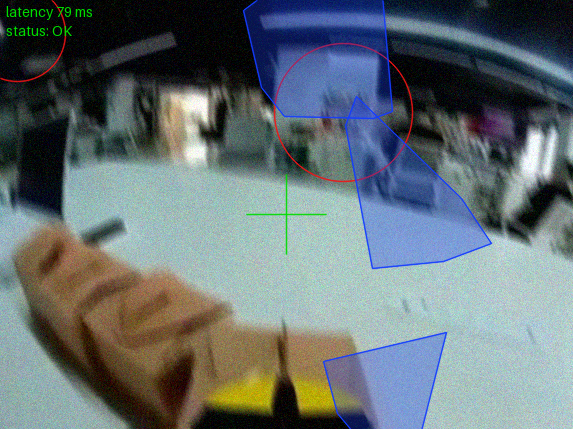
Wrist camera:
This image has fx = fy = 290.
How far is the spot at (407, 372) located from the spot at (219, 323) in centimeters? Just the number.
20.9
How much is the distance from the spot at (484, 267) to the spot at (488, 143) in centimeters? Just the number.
273.6
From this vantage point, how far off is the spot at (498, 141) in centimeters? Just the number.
227.8
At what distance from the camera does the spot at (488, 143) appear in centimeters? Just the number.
246.2
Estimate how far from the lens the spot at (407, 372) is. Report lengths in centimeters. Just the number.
25.9
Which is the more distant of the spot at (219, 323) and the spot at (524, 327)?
spot at (524, 327)
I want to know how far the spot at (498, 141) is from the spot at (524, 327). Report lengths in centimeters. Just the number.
279.2
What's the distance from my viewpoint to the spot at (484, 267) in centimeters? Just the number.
52.5
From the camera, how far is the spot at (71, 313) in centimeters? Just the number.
18.2
